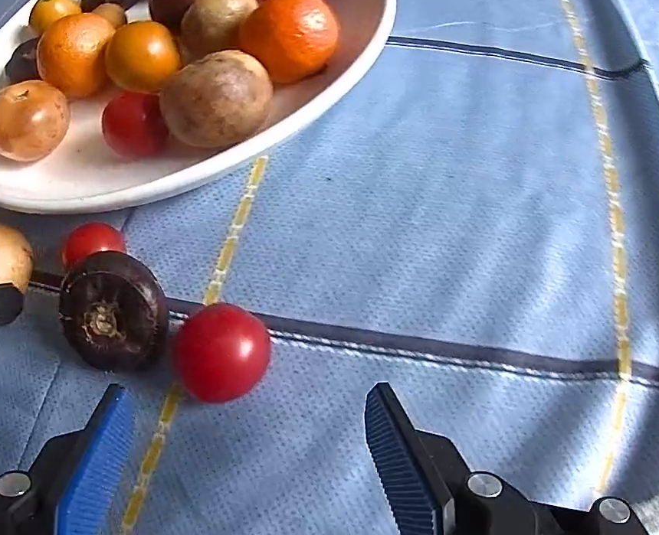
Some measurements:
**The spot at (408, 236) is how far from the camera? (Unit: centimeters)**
17.8 centimeters

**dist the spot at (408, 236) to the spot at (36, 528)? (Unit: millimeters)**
153 millimeters

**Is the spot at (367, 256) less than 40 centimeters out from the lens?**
Yes

